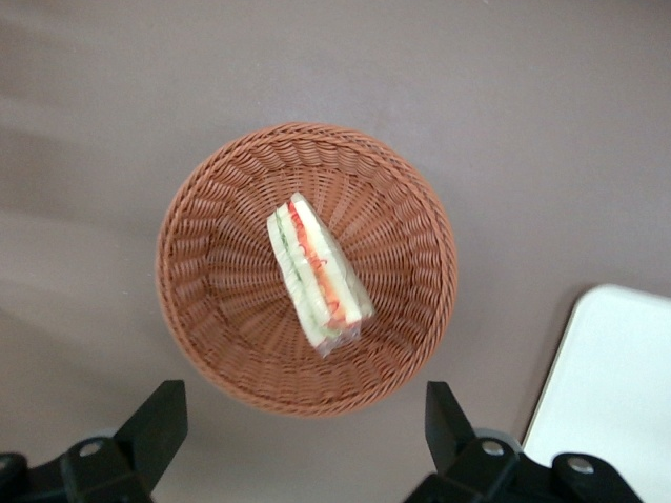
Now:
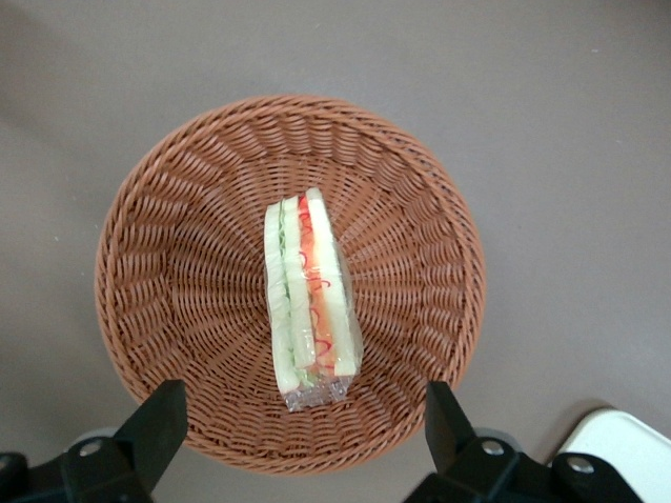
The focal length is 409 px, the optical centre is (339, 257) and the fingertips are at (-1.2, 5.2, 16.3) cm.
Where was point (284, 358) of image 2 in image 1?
[309, 323]
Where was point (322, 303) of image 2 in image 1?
[324, 276]
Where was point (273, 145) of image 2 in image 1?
[255, 171]
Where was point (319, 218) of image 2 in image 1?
[306, 215]
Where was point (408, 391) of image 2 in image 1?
[420, 322]
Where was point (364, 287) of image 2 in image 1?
[360, 254]
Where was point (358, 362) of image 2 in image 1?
[363, 310]
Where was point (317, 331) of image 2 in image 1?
[326, 297]
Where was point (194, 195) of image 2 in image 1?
[210, 227]
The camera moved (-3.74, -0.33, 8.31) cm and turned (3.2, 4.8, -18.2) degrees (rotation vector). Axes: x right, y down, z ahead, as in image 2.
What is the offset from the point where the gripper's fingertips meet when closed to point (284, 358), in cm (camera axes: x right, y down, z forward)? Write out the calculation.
Match in image 1: (309, 323)
Lens distortion: small
Corrected for the turn = (309, 323) rotated by (-3.2, -4.8, 18.2) degrees = (251, 329)
Shift in x = 251 - 284 = -33 px
Pixels from centre = 251 - 339 = -88 px
Depth = (focal length · move right - pixels from centre · move ahead) / shift = (409 · (-3.74) - (-88) · 8.31) / (-33) = (-1529.66 - (-731.28)) / (-33) = -798.38 / (-33) = 24.2 cm
Right of the camera = (x - centre x) · depth / focal length = (284 - 339) · 24.2 / 409 = -3.3 cm
Down from the camera = (y - centre y) · depth / focal length = (358 - 257) · 24.2 / 409 = 6.0 cm
Offset = (right, down, depth) - fingertips = (-3.3, 6.0, 24.2) - (-1.2, 5.2, 16.3) = (-2.1, 0.8, 7.9) cm
Between the fingers? no
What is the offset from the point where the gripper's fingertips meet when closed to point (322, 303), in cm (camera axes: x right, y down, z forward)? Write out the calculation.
Match in image 1: (324, 276)
Lens distortion: small
Corrected for the turn = (324, 276) rotated by (-3.2, -4.8, 18.2) degrees = (281, 288)
Shift in x = 281 - 322 = -41 px
Pixels from centre = 281 - 339 = -58 px
Depth = (focal length · move right - pixels from centre · move ahead) / shift = (409 · (-3.74) - (-58) · 8.31) / (-41) = (-1529.66 - (-481.98)) / (-41) = -1047.68 / (-41) = 25.6 cm
Right of the camera = (x - centre x) · depth / focal length = (322 - 339) · 25.6 / 409 = -1.1 cm
Down from the camera = (y - centre y) · depth / focal length = (303 - 257) · 25.6 / 409 = 2.9 cm
Offset = (right, down, depth) - fingertips = (-1.1, 2.9, 25.6) - (-1.2, 5.2, 16.3) = (0.1, -2.3, 9.3) cm
Between the fingers? no
